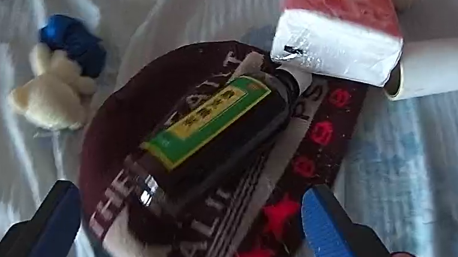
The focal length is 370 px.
**Would the white roll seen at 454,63 appear on the right or left if this photo were shown unmirrored?
A: left
B: right**
B

**If pixels are streamed from the bottom row upward, does the dark bottle seen at 201,150 arrive after the white roll?
A: yes
B: no**
B

**If the robot exchanged the positions of the white roll and the plush toy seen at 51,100, would the white roll appear on the left or right of the plush toy?
A: left
B: right**
A

**Suppose the dark bottle seen at 201,150 is pushed on its right side, camera view. Does it slide toward the plush toy?
A: no
B: yes**
B

**In a NumPy image array indexed as img[row, col] with row 0 at the top, is the row index of the dark bottle seen at 201,150 smaller than that of the white roll?
A: yes
B: no**
B

